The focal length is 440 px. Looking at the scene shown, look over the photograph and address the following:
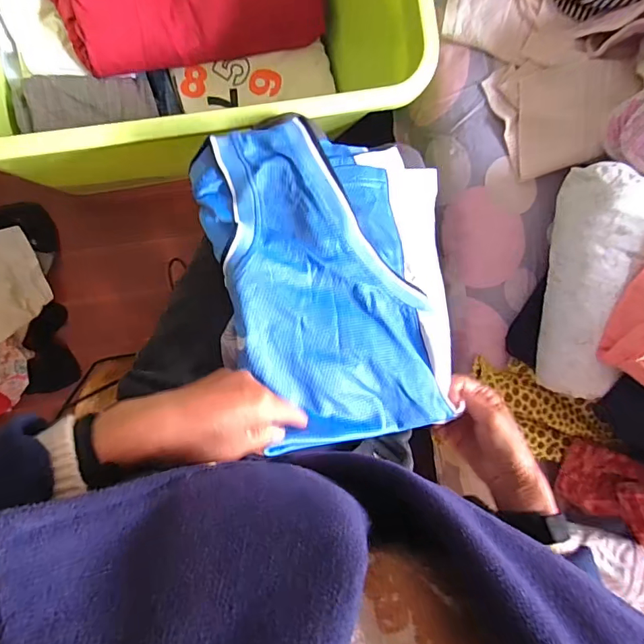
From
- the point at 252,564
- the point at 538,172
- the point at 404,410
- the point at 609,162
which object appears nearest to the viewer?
the point at 252,564

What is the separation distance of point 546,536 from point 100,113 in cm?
83.2

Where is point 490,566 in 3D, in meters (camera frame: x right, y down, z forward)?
(0.065, 0.096, 0.181)

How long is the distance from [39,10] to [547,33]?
2.512 ft

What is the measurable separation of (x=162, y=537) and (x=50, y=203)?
886 millimetres

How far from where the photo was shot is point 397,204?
0.471m

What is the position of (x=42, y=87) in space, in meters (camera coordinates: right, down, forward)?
(-0.452, -0.379, 0.665)

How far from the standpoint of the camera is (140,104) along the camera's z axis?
0.709 m

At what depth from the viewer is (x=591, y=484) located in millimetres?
575

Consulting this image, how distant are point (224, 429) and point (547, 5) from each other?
2.006ft

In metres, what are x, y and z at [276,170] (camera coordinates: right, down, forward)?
(-0.048, -0.152, 0.435)

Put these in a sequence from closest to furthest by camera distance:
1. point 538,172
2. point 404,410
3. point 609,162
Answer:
point 404,410 < point 609,162 < point 538,172

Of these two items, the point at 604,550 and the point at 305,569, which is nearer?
the point at 305,569

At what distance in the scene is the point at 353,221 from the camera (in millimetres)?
443

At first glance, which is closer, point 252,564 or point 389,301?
point 252,564

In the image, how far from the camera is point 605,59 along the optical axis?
1.731 ft

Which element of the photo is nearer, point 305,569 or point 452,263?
point 305,569

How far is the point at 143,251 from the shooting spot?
33.76 inches

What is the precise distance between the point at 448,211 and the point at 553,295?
0.169m

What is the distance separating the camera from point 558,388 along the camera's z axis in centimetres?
53.5

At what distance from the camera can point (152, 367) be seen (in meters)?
0.462

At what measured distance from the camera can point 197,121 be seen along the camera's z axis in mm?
491

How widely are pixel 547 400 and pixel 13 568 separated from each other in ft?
1.955
